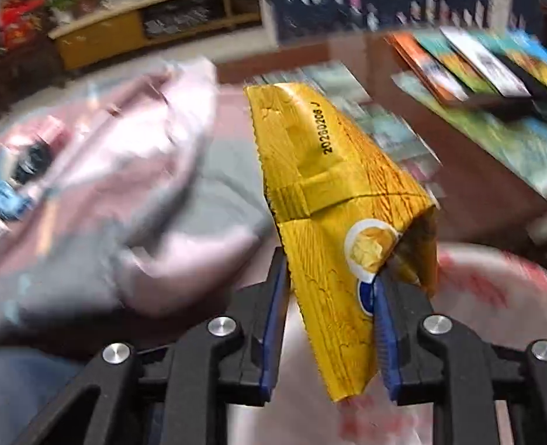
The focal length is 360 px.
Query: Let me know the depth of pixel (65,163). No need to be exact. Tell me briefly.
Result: About 45 centimetres from the camera.
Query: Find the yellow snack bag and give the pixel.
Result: (343,214)
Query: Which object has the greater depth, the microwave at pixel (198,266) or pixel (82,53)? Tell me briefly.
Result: I can't see the microwave here.
